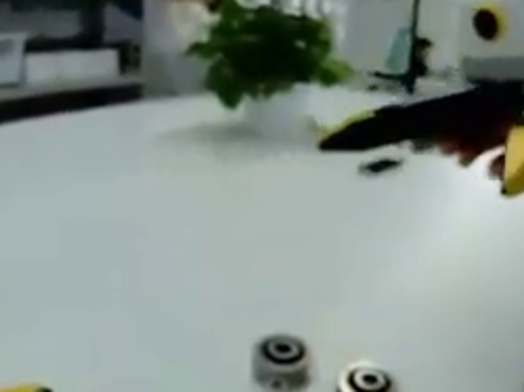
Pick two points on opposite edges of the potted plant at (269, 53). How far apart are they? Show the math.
Actual span ≈ 26.5 cm
Endpoints: (223, 104), (305, 14)
Apparent span = √((305 − 223)² + (104 − 14)²) = 122 px
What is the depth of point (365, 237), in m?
0.528
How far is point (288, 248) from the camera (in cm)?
49.1
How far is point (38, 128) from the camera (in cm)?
96.3
